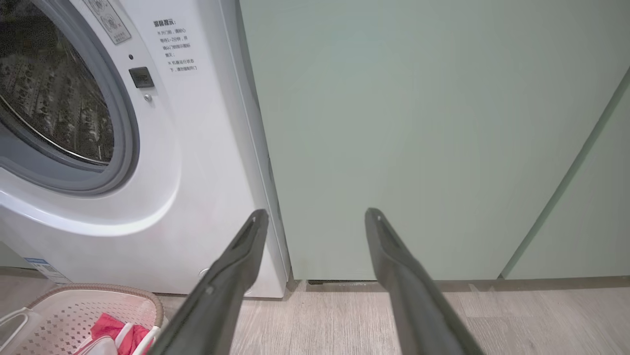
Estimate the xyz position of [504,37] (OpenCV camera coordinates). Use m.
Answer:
(0.191, -0.163, 0.233)

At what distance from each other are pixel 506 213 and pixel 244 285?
442 mm

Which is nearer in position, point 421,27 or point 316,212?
point 421,27

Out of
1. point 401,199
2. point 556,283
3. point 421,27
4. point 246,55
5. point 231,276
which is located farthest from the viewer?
point 556,283

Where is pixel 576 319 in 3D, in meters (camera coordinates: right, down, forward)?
(0.565, 0.263, 0.487)

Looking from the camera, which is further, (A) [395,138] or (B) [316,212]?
(B) [316,212]

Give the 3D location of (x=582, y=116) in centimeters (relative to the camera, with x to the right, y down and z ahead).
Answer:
(32.7, -10.0, 27.7)

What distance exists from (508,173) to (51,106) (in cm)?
90.7

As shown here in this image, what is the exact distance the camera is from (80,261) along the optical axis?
50.8 cm

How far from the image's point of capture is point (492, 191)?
35.2cm

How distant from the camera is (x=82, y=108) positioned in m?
0.506

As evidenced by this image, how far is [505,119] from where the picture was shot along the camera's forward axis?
0.285 m

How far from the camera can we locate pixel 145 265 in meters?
0.494

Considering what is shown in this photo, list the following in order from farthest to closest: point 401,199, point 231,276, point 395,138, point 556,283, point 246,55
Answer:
point 556,283 → point 401,199 → point 395,138 → point 246,55 → point 231,276

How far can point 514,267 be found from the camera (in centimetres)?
46.2

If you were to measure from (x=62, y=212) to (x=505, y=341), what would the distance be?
0.906m

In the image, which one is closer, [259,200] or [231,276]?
[231,276]

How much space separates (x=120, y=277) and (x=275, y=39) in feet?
1.984

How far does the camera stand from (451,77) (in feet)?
0.852

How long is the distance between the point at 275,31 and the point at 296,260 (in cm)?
37.3

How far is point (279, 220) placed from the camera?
425mm

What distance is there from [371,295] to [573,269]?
410mm

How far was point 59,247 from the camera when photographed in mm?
480
